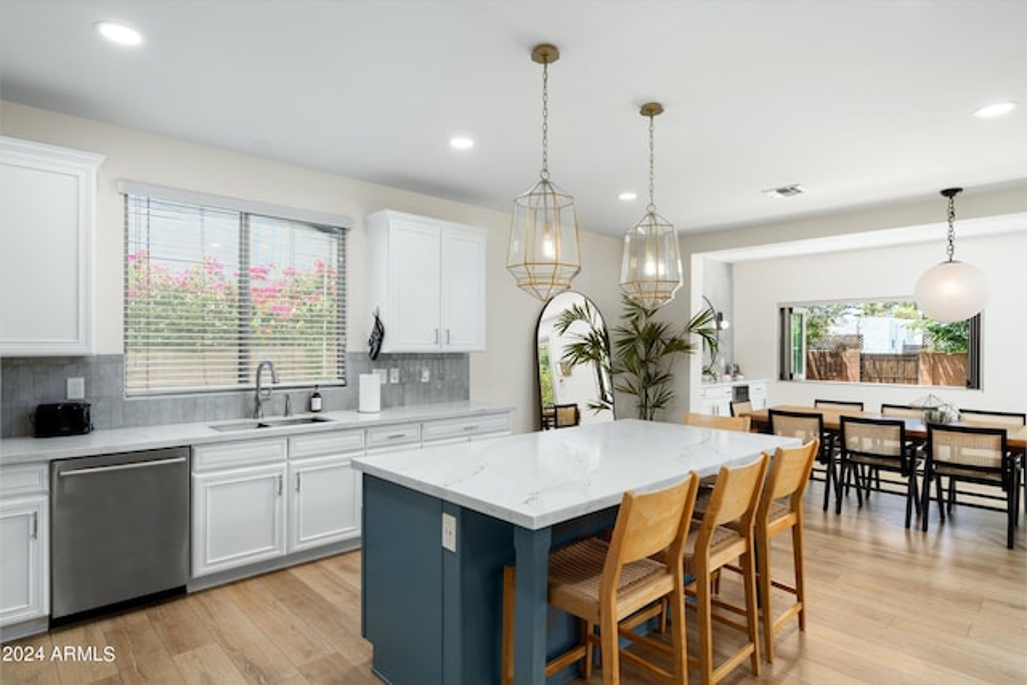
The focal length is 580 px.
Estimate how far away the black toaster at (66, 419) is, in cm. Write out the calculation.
Opposite edges: (32, 422), (91, 417)
Physical span: about 30.7 cm
Span in the image = sqrt((91 - 32)^2 + (422 - 417)^2) = 59 px
Depth = focal length * physical span / span in the image = 580 * 30.7 / 59 = 301.8 cm
